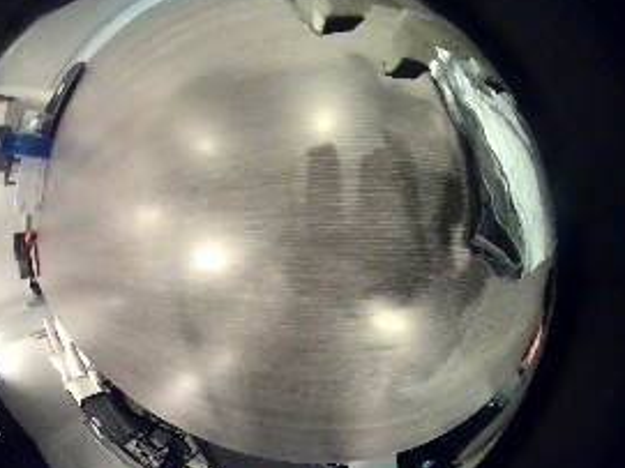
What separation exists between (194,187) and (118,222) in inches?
3.91

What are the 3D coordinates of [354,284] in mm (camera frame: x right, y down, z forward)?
(25, 29, 102)

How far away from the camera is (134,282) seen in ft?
0.309

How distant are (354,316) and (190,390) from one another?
17.0 cm

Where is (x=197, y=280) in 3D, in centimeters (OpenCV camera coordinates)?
(-7.8, 3.2, 9.7)

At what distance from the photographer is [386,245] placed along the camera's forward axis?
103 mm

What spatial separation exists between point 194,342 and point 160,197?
0.122 metres

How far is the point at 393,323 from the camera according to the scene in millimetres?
103

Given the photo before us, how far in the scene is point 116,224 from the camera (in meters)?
0.093

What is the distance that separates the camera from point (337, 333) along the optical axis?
3.99 inches

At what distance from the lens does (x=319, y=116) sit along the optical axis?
0.330 ft

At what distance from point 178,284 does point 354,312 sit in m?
0.123

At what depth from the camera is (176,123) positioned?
97 millimetres

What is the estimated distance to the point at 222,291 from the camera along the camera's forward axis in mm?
98

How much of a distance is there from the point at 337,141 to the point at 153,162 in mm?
140

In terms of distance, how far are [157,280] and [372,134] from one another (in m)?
0.186

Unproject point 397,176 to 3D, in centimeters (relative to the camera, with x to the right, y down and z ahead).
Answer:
(5.3, -3.4, 10.3)

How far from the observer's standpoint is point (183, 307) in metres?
0.096
